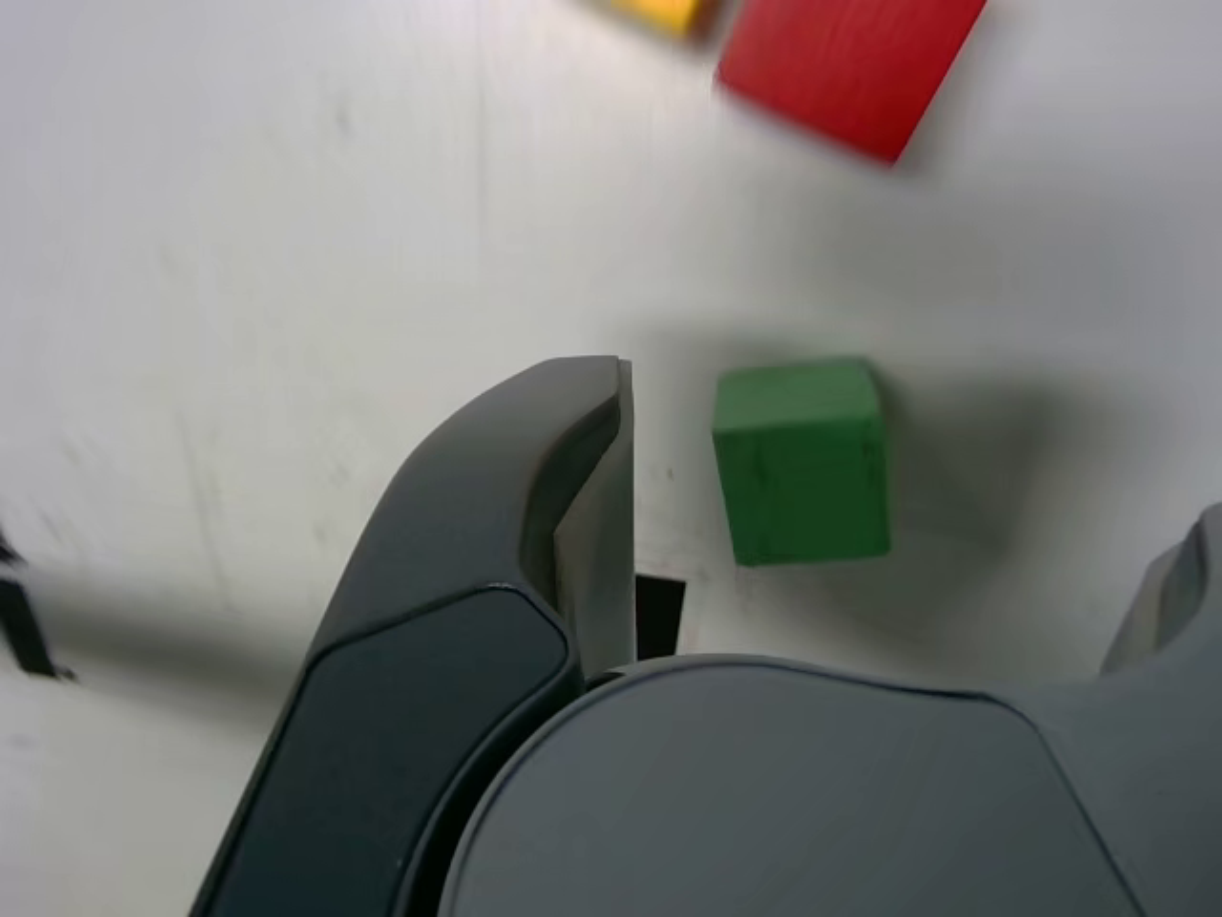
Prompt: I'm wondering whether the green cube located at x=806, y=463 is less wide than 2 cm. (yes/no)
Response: No

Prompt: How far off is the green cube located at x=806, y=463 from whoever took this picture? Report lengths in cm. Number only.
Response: 17

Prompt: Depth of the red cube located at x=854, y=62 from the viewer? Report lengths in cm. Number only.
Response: 14

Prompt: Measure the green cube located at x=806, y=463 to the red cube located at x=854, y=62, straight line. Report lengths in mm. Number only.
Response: 80

